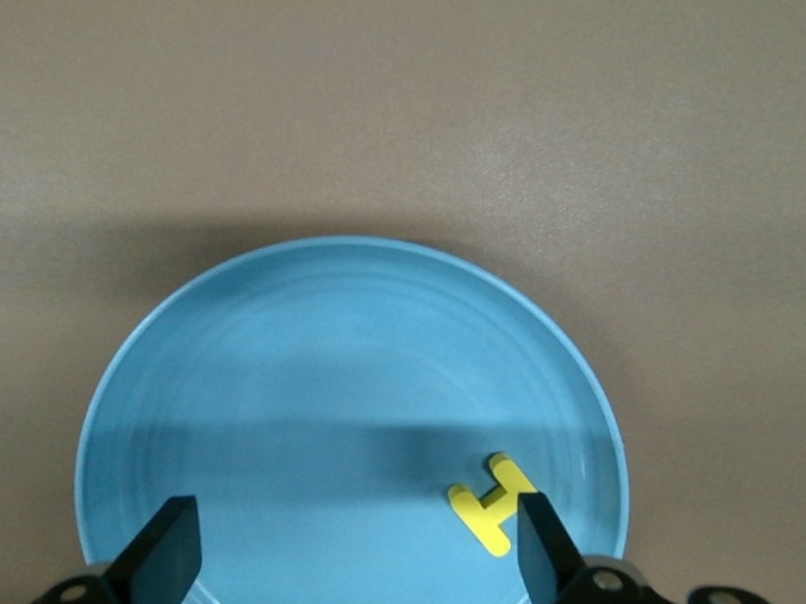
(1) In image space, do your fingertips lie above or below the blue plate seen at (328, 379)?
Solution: Below.
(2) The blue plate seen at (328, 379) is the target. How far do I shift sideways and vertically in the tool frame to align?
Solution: Left: 14 mm / up: 26 mm.
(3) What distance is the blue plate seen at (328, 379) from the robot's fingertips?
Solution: 56 mm.
